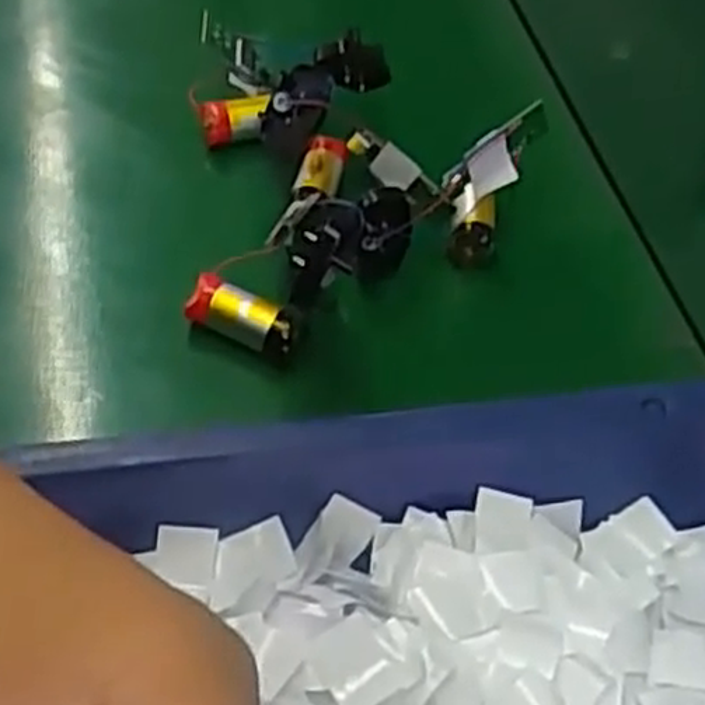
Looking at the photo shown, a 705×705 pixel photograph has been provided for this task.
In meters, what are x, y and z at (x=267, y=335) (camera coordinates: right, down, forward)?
(-0.026, -0.006, 0.319)

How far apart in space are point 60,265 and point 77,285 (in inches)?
0.40

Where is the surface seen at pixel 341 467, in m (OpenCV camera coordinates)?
(-0.003, 0.029, 0.274)

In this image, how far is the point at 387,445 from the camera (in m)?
0.275

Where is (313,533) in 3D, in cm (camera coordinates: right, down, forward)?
(-1.0, 4.6, 27.6)

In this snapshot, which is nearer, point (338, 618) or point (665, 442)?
point (338, 618)

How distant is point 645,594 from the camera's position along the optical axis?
279mm

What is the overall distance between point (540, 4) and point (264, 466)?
613 mm

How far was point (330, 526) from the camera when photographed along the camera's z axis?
0.276m

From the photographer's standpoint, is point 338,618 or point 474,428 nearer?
point 338,618

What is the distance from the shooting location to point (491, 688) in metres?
0.255

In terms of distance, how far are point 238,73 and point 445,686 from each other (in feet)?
0.755

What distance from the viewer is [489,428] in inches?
11.00

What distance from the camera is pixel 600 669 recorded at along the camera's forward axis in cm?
26.0

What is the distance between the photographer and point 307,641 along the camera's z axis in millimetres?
251

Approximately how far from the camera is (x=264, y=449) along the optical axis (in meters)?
0.269

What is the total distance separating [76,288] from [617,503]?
0.227m

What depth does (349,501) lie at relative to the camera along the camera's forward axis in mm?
276

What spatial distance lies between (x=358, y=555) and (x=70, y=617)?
0.134 meters

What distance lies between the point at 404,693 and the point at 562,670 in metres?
0.039
